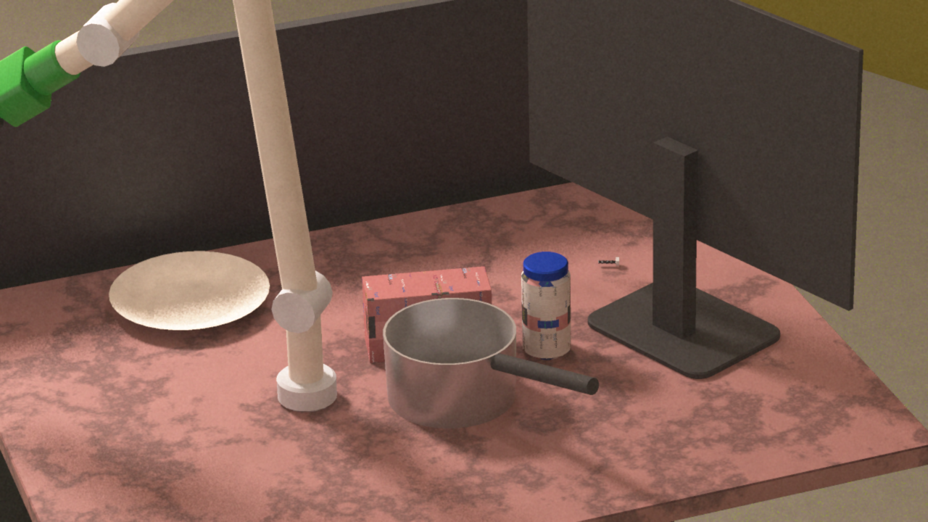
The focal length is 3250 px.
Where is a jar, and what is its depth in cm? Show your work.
Pixel: (546, 305)
Edge pixels: (522, 305), (570, 305)
Span in pixels = 570 - 522 = 48 px
Physical span ≈ 6.2 cm
Depth = focal length × physical span / span in pixels = 3250 × 6.2 / 48 = 419.8 cm
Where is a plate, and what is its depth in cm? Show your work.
Pixel: (189, 290)
Edge pixels: (109, 290), (268, 290)
Span in pixels = 268 - 109 = 159 px
Physical span ≈ 21.6 cm
Depth = focal length × physical span / span in pixels = 3250 × 21.6 / 159 = 441.5 cm
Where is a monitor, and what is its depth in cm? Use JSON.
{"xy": [703, 155], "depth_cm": 415.7}
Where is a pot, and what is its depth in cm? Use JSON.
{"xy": [460, 364], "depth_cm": 406.6}
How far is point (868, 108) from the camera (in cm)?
677.0
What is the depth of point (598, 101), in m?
4.28
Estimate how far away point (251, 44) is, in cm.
393.5
